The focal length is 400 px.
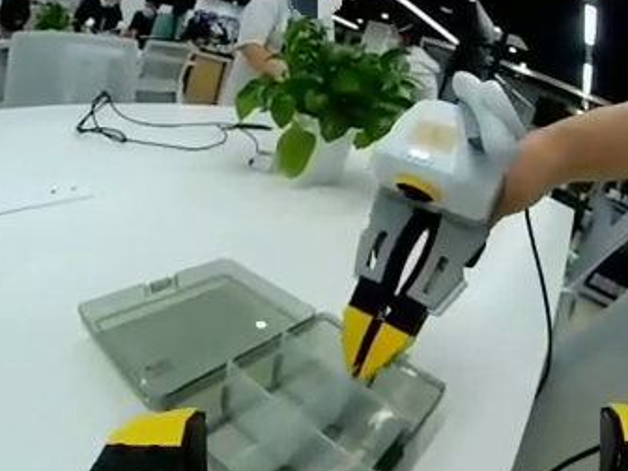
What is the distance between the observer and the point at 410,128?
7.95 inches

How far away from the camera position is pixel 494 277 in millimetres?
577

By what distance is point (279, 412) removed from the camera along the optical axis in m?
0.212

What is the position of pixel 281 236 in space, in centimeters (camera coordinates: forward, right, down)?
(52.5, -4.4, 0.1)

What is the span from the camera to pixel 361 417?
272mm

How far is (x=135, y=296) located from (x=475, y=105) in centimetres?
28.0

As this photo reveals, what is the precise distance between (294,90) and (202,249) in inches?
14.21

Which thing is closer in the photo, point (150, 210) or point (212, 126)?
point (150, 210)

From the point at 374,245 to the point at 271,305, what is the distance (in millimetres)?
119

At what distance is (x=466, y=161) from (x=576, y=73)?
19.015 feet

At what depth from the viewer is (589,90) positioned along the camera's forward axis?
13.579ft

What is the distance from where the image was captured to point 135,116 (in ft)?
2.998

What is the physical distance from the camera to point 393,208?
0.263 metres

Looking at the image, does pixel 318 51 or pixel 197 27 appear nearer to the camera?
pixel 318 51

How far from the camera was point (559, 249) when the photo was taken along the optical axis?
2.706 ft

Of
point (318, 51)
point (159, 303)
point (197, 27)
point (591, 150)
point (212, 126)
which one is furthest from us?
point (197, 27)

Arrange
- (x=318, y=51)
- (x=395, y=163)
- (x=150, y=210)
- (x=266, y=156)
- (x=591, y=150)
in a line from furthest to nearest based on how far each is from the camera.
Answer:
1. (x=266, y=156)
2. (x=318, y=51)
3. (x=150, y=210)
4. (x=591, y=150)
5. (x=395, y=163)

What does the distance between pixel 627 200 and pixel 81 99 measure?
11.235 feet

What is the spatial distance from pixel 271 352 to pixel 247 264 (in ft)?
0.577

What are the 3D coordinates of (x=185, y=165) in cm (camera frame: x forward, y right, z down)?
(68.2, -23.6, -12.4)

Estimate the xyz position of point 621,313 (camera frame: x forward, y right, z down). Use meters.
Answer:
(0.317, 0.320, 0.084)

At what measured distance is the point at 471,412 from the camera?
0.296 metres

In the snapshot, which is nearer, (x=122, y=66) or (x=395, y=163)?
(x=395, y=163)
